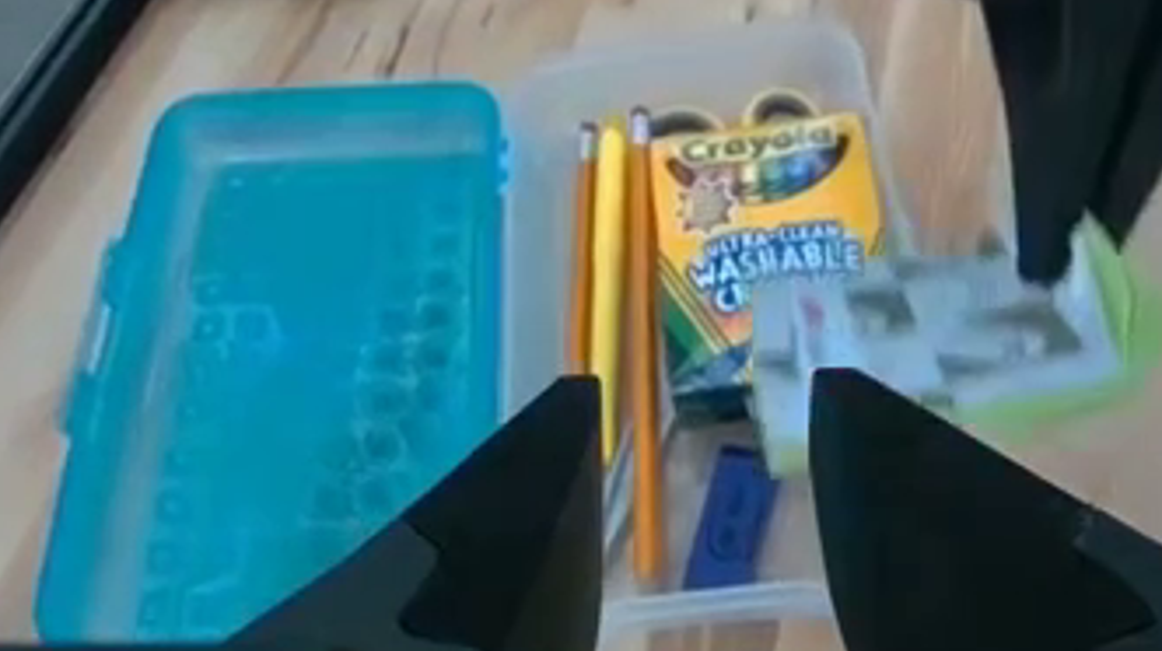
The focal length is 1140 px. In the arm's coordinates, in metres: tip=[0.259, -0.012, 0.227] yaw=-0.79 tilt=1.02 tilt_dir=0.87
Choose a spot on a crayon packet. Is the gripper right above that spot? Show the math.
Crayon packet: at (768, 215)
Spot straight below the gripper: below the picture
Error right in the picture ≈ 0.016 m
Error up in the picture ≈ 0.178 m
Picture right, in the arm's axes = (cos(yaw), sin(yaw)) = (cos(-0.79), sin(-0.79)) = (0.704, -0.710)
Picture up, in the arm's axes = (-sin(yaw), cos(yaw)) = (0.710, 0.704)
Move = error right × picture right + error up × picture up = 0.016 × (0.704, -0.710) + 0.178 × (0.710, 0.704) = (0.138, 0.114) m
Goal = tip + move = (0.259, -0.012) + (0.138, 0.114) = (0.397, 0.102) m
Distance to move = √(0.138² + 0.114²) = 0.179 m
Lined up (within 0.02 m)? 0.179 ≥ 0.02, so no
